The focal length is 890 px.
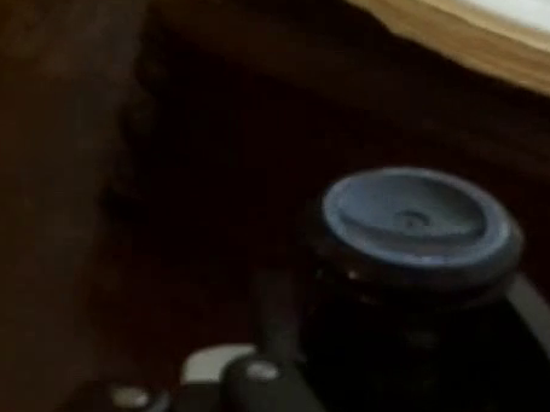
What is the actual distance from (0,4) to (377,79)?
0.209 m

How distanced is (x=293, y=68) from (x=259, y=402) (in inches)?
6.36

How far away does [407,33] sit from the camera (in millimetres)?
244

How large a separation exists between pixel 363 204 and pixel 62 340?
204 millimetres

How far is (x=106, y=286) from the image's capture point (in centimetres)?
34.1

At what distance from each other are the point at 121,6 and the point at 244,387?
12.74 inches

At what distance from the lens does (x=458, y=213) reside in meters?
0.149

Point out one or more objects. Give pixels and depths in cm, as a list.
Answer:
- brush (418,225): 14.5 cm

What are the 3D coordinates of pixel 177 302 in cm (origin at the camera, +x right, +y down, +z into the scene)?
(-3.9, 3.8, 34.7)

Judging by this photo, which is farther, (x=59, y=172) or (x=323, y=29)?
(x=59, y=172)

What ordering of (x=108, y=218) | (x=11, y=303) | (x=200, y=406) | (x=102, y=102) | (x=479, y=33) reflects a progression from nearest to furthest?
1. (x=200, y=406)
2. (x=479, y=33)
3. (x=11, y=303)
4. (x=108, y=218)
5. (x=102, y=102)

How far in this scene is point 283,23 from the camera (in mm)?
265

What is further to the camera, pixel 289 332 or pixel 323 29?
pixel 323 29

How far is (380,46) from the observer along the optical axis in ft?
0.874

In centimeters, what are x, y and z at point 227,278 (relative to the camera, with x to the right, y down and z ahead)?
(-2.0, 3.0, 36.0)

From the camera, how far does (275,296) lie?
0.153 metres

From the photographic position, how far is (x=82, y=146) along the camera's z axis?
36.8 cm

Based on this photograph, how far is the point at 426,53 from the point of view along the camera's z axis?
0.874 feet
